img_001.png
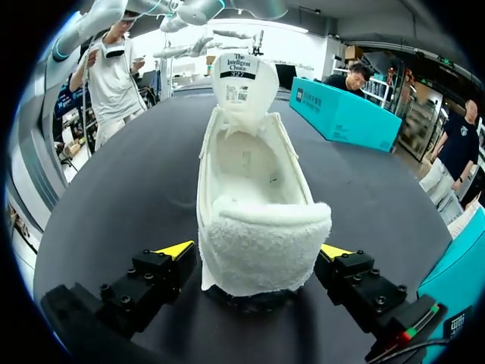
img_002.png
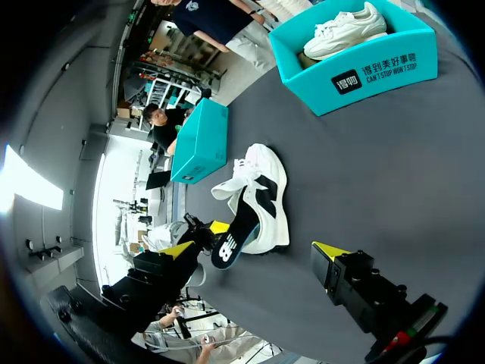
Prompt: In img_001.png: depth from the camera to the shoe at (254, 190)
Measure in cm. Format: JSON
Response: {"answer_cm": 18.4}

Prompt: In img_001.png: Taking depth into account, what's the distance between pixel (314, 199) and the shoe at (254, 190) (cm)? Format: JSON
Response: {"answer_cm": 9.1}

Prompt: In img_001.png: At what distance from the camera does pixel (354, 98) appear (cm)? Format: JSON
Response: {"answer_cm": 29.5}

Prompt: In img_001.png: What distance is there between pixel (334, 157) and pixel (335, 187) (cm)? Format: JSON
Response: {"answer_cm": 10.7}

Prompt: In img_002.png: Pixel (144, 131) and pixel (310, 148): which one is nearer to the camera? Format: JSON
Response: {"answer": "pixel (310, 148)"}

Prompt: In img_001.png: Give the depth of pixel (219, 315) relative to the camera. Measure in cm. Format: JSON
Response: {"answer_cm": 10.2}

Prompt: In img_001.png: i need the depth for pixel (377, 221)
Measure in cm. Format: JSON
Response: {"answer_cm": 18.9}

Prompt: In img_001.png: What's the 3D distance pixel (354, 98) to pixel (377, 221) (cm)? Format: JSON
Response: {"answer_cm": 30.1}

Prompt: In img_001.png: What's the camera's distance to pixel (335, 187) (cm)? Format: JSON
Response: {"answer_cm": 23.9}

